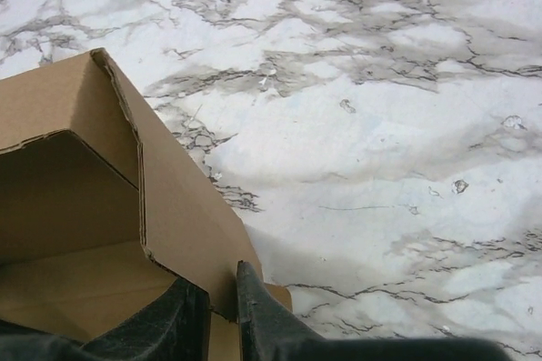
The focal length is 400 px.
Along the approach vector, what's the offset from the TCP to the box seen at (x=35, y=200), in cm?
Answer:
3.5 cm
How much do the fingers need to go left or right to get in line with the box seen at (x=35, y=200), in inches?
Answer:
left: 3.2 in
